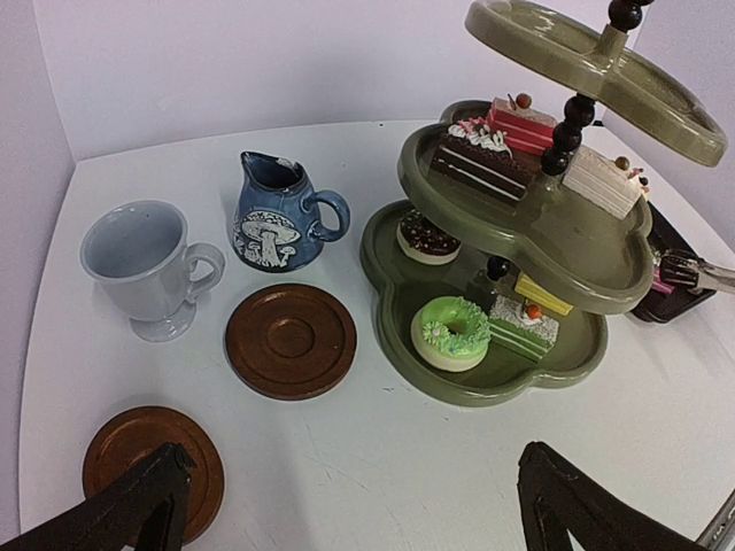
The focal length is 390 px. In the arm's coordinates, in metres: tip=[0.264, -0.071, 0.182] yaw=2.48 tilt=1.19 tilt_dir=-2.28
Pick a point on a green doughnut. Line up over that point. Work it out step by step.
Green doughnut: at (450, 330)
Spot straight below the gripper: (322, 527)
Error right in the image ~ 0.099 m
Error up in the image ~ 0.157 m
Image right, in the arm's axes = (cos(yaw), sin(yaw)) = (cos(2.48), sin(2.48)) = (-0.789, 0.614)
Image up, in the arm's axes = (-sin(yaw), cos(yaw)) = (-0.614, -0.789)
Move = error right * image right + error up * image up = 0.099 * (-0.789, 0.614) + 0.157 * (-0.614, -0.789) = (-0.175, -0.063) m
Goal = tip + move = (0.264, -0.071) + (-0.175, -0.063) = (0.089, -0.134) m
Length of the move = sqrt((-0.175)**2 + (-0.063)**2) = 0.186 m
Lined up to begin with (within 0.02 m)? 0.186 >= 0.02, so no
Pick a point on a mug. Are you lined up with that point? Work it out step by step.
Mug: at (136, 253)
Spot straight below the gripper: (322, 527)
Error right in the image ~ -0.172 m
Error up in the image ~ 0.184 m
Image right, in the arm's axes = (cos(yaw), sin(yaw)) = (cos(2.48), sin(2.48)) = (-0.789, 0.614)
Image up, in the arm's axes = (-sin(yaw), cos(yaw)) = (-0.614, -0.789)
Move = error right * image right + error up * image up = -0.172 * (-0.789, 0.614) + 0.184 * (-0.614, -0.789) = (0.023, -0.251) m
Goal = tip + move = (0.264, -0.071) + (0.023, -0.251) = (0.287, -0.322) m
Length of the move = sqrt(0.023**2 + (-0.251)**2) = 0.252 m
Lined up (within 0.02 m)? 0.252 >= 0.02, so no
